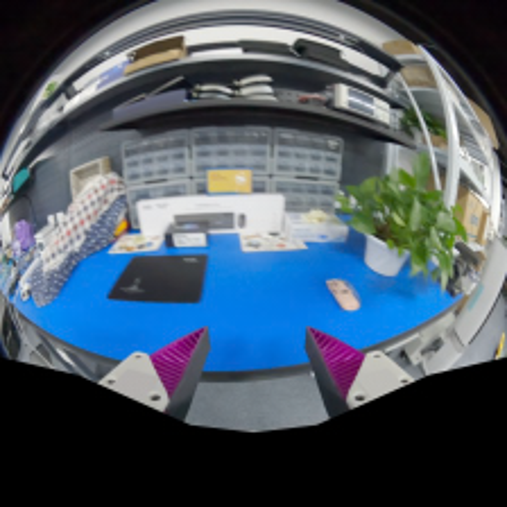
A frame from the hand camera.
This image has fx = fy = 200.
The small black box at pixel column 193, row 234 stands 2.2 inches high.
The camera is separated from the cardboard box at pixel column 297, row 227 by 25.5 inches.
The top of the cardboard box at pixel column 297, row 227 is 2.8 inches above the work surface.
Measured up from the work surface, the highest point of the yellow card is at 8.8 inches.
